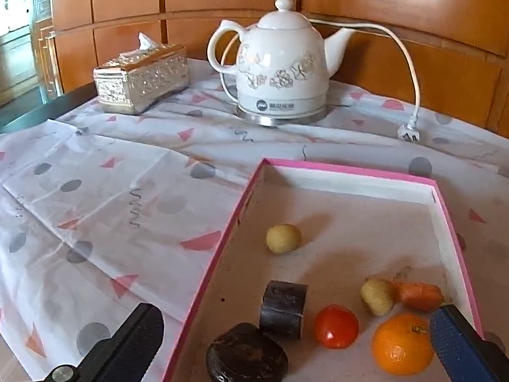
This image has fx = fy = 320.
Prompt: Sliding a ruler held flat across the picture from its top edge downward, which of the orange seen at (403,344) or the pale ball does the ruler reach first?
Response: the pale ball

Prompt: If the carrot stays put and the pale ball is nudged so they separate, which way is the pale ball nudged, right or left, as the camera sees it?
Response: left

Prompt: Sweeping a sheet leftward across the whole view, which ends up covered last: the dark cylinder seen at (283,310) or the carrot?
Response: the dark cylinder

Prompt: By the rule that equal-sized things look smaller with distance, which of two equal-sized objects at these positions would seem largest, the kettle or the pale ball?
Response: the pale ball

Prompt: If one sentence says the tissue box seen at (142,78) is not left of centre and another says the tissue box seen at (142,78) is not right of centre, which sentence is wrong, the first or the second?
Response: the first

